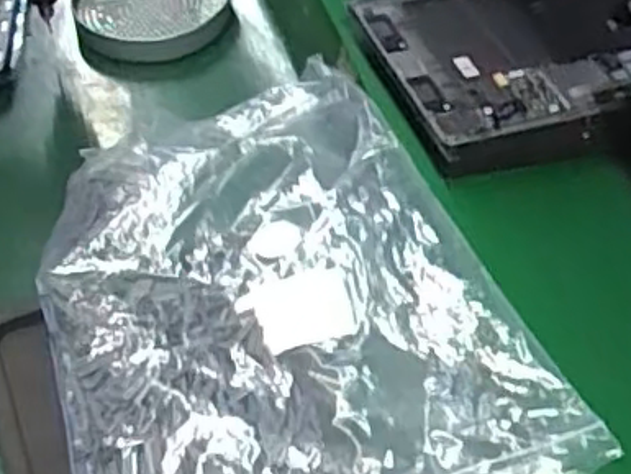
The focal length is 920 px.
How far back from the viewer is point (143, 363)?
424 mm

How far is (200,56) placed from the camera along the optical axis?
0.64m

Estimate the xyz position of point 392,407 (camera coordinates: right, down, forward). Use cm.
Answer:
(3.5, 7.8, 42.1)

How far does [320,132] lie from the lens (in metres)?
0.55

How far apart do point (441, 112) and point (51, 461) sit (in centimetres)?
31.1

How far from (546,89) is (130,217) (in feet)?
0.92

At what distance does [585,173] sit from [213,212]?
23.8cm

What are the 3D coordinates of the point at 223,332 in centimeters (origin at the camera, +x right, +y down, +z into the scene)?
(-4.5, 4.7, 45.2)

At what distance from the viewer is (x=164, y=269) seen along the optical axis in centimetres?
47.3

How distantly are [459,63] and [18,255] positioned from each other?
30.7 cm

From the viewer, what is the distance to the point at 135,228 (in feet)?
1.55

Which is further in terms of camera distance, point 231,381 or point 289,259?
point 289,259

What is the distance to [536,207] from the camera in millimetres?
559

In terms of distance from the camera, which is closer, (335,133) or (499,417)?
(499,417)

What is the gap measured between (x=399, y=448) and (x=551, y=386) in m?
0.08

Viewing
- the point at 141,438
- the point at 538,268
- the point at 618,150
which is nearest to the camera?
the point at 141,438

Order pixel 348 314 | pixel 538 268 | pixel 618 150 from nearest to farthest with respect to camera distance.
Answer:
pixel 348 314, pixel 538 268, pixel 618 150

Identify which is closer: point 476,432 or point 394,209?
point 476,432

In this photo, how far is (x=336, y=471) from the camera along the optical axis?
398 mm

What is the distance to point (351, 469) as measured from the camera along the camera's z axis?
1.312ft

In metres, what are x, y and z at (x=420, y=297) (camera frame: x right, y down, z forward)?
(0.052, 0.030, 0.460)

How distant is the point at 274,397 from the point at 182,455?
2.03 inches

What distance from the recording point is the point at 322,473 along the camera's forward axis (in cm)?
39.6
